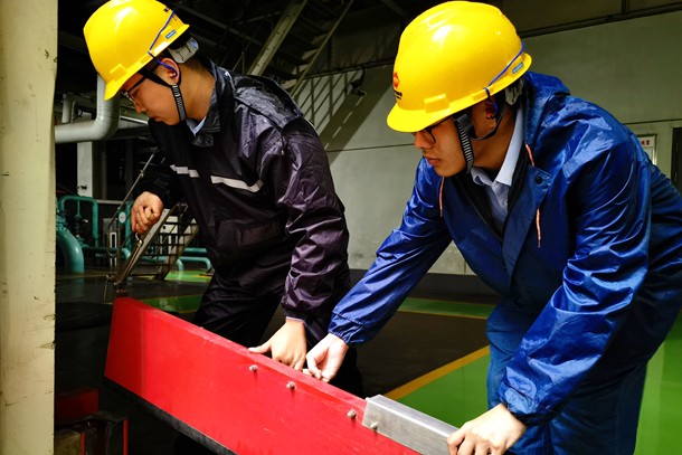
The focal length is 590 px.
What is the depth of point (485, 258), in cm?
140.0
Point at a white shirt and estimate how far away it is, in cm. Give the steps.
Position in the image: (502, 176)
Edges: (498, 229), (521, 110)
Span in the image = √((521 − 498)² + (229 − 110)²) = 121 px
Actual span ≈ 26.6 cm
Distance from the camera = focal length × actual span ÷ span in the image = 590 × 26.6 ÷ 121 = 129.7 cm
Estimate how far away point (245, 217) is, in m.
1.672
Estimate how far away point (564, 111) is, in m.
1.180
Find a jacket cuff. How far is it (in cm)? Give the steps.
Position in the image: (523, 407)
Edges: (500, 391), (548, 420)
Span in the image = √((548 − 500)² + (420 − 391)²) = 56 px
Actual span ≈ 10.2 cm
Distance from the camera = focal length × actual span ÷ span in the image = 590 × 10.2 ÷ 56 = 107.5 cm
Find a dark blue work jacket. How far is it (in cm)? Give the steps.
Position in the image: (257, 193)
Edges: (206, 62), (324, 312)
Span in the image = √((324 − 206)² + (312 − 62)²) = 276 px
Actual span ≈ 75.8 cm
Distance from the camera = focal length × actual span ÷ span in the image = 590 × 75.8 ÷ 276 = 162.0 cm
